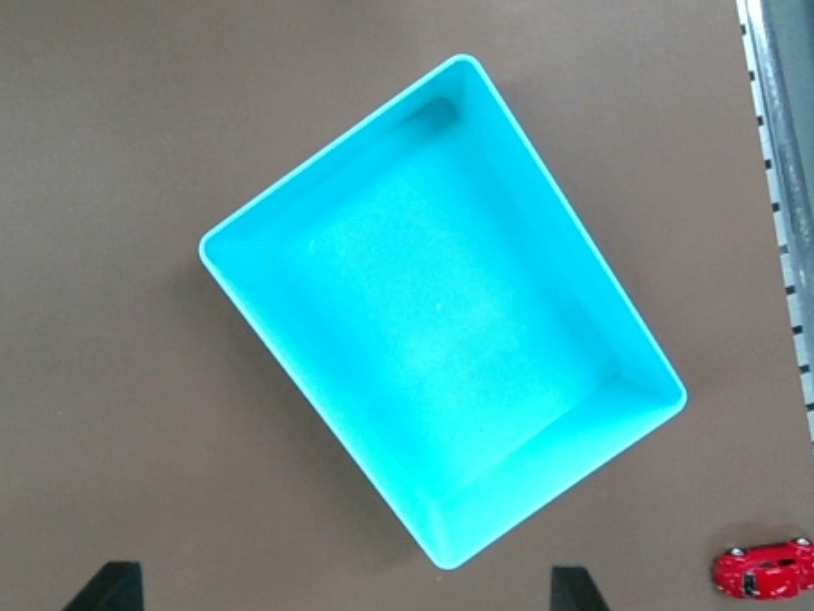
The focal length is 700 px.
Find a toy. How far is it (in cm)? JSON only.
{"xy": [766, 568], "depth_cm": 65.9}
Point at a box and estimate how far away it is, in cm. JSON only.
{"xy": [441, 362], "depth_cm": 62.5}
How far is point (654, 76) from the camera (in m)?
0.60
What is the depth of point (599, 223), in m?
0.62
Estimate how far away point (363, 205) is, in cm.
59.5
